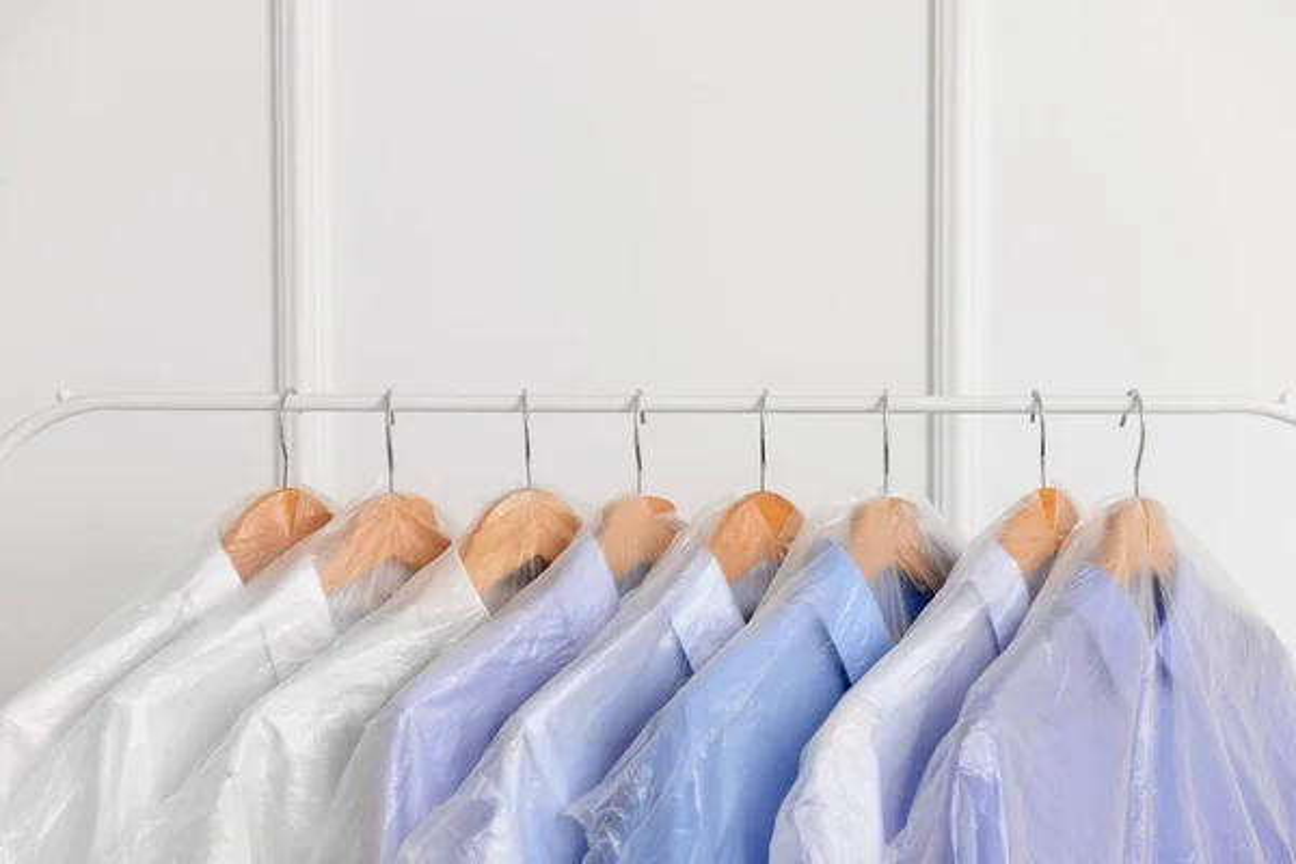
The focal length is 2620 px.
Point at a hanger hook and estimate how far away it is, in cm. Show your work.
Location: (1141, 433)
Endpoints: (1135, 389), (1139, 493)
Size in pixels = √((1139 − 1135)² + (493 − 389)²) = 104 px
Real size ≈ 7.1 cm
Depth = focal length × real size ÷ size in pixels = 2620 × 7.1 ÷ 104 = 178.9 cm
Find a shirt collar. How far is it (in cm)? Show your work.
Location: (1139, 625)
Endpoints: (1063, 595), (1193, 649)
Size in pixels = √((1193 − 1063)² + (649 − 595)²) = 141 px
Real size ≈ 8.9 cm
Depth = focal length × real size ÷ size in pixels = 2620 × 8.9 ÷ 141 = 165.4 cm
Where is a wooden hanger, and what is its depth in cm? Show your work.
Location: (383, 532)
Endpoints: (331, 595), (392, 394)
Size in pixels = √((392 − 331)² + (595 − 394)²) = 210 px
Real size ≈ 15.0 cm
Depth = focal length × real size ÷ size in pixels = 2620 × 15.0 ÷ 210 = 187.1 cm
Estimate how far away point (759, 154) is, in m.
2.19
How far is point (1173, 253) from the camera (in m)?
2.17
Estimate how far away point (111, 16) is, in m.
2.30
